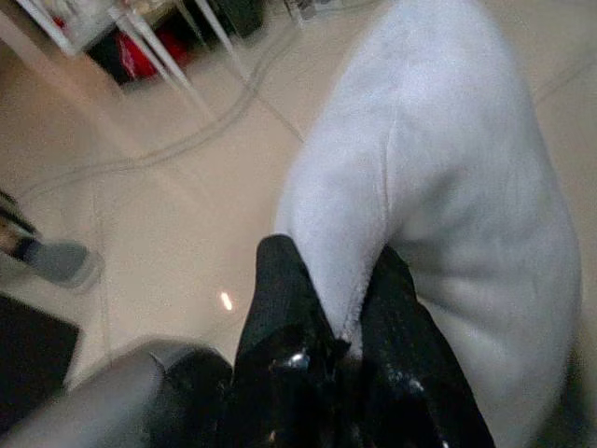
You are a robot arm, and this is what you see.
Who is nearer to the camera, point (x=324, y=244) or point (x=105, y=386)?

point (x=324, y=244)

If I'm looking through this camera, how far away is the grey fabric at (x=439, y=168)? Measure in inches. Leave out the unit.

3.4

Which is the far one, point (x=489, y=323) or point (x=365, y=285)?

point (x=489, y=323)

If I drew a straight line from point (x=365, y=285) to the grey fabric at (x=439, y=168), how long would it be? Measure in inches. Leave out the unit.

1.5

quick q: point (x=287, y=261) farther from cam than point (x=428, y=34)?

no

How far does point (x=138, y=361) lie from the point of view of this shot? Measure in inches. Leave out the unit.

10.9

